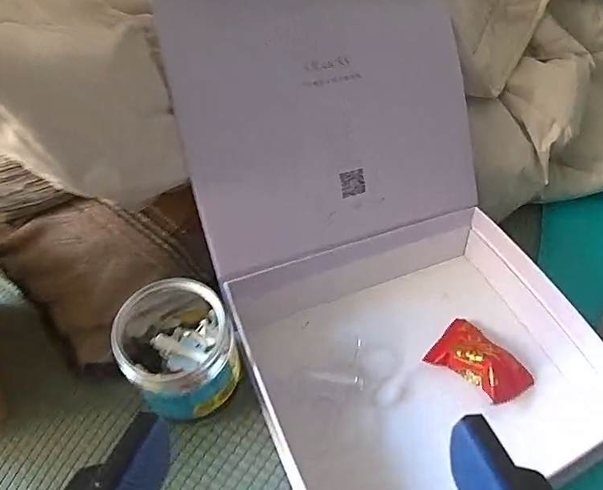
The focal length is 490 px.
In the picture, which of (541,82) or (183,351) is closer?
(183,351)

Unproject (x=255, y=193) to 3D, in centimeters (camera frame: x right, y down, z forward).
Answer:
(-3.2, -3.6, 34.0)

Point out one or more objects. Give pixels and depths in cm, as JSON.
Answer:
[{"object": "blue label", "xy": [192, 398], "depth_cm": 29.6}, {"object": "green ribbed sofa cushion", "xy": [41, 459], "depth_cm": 30.2}]

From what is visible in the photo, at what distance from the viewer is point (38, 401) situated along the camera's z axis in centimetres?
33.9

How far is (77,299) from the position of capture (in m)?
0.362

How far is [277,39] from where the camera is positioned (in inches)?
12.57

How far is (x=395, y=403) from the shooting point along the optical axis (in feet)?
1.072

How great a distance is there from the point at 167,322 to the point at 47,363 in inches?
5.57

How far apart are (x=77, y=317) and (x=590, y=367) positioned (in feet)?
1.282

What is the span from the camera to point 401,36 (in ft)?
1.125

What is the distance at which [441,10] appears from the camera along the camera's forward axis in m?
0.347

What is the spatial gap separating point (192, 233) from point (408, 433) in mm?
225

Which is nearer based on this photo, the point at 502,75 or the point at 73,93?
the point at 73,93

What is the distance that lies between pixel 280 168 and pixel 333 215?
53 mm

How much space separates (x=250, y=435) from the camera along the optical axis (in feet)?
1.037

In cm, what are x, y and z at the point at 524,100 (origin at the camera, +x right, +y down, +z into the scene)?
(20.8, -14.0, 41.8)

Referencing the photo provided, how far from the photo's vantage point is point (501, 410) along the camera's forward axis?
31.4 centimetres

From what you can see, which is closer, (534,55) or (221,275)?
(221,275)
